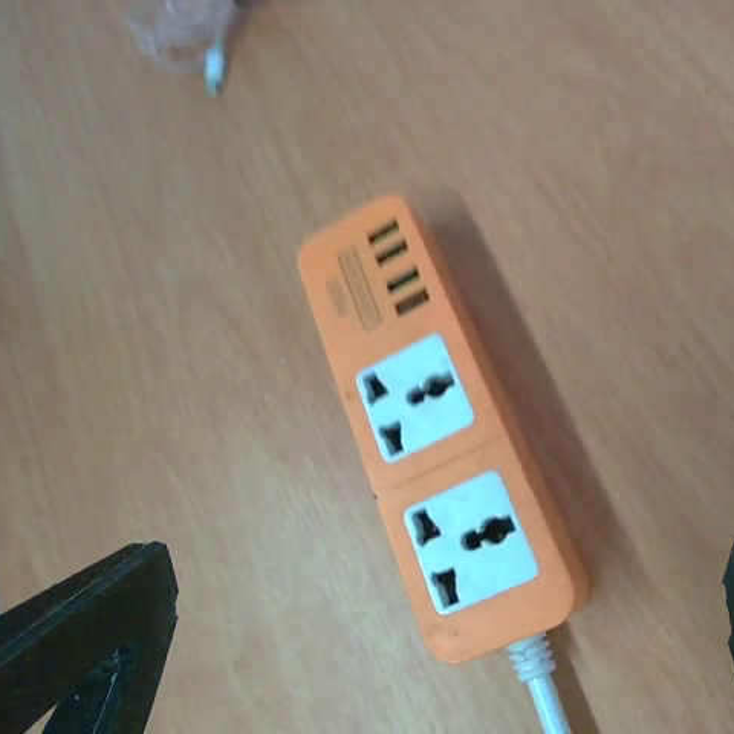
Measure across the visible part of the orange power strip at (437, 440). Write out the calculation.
Actual size ~ 15.4 cm
Edge pixels: (348, 217), (517, 639)
Size in the image = sqrt((517 - 348)**2 + (639 - 217)**2) = 455 px
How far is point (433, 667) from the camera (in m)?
0.203
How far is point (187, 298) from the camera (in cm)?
28.2
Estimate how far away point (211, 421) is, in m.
0.259
